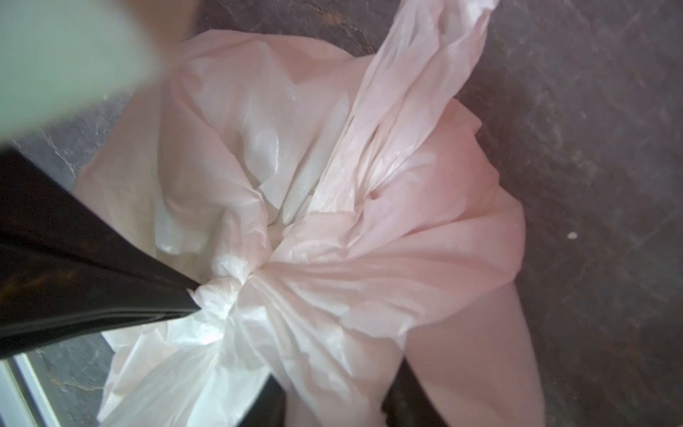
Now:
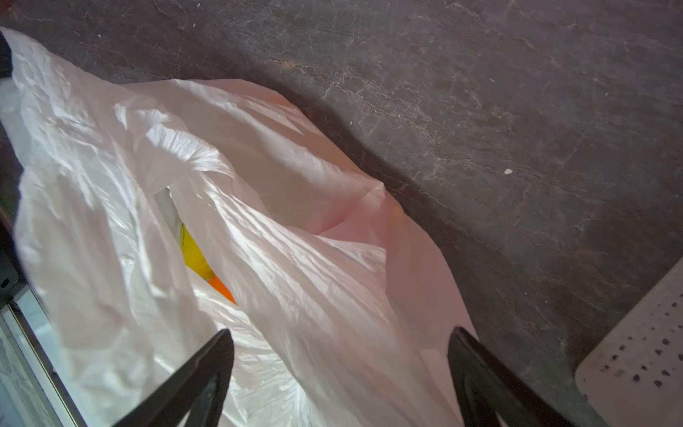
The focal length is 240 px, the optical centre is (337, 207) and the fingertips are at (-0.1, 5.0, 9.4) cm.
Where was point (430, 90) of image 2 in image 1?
[505, 107]
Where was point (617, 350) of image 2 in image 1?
out of view
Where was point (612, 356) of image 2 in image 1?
out of view
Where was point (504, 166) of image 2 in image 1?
[570, 228]
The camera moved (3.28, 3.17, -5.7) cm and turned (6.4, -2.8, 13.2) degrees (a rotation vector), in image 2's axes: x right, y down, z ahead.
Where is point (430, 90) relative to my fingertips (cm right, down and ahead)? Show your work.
In image 1: (505, 107)
Lens distortion: small
Without the rotation = (505, 107) rotated by (-6.4, 2.8, -13.2) degrees = (490, 98)
Shift in x = 490 - 430 = 60 px
Pixels from centre = 490 - 337 = 153 px
Depth = (focal length * move right - pixels from centre * move ahead) / shift = (240 * 3.28 - 153 * (-5.7)) / 60 = (787.2 - (-872.1)) / 60 = 1659.3 / 60 = 27.7 cm
Right of the camera ~ 10.7 cm
Down from the camera ~ -12.6 cm
From the fingertips = (right, down, depth) - fingertips = (10.7, -12.6, 27.7) - (-0.1, 5.0, 9.4) = (10.8, -17.6, 18.3) cm
Would closing now pinch that exact spot? no
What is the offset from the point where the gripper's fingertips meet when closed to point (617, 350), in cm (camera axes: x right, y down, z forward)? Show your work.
In image 1: out of view, so can't triangulate
Depth by eye ~ 18.4 cm
Right of the camera ~ 21.6 cm
Down from the camera ~ 10.3 cm
From the fingertips = (right, down, depth) - fingertips = (21.6, 10.3, 18.4) - (-0.1, 5.0, 9.4) = (21.7, 5.3, 9.0) cm
Would closing now pinch that exact spot? no
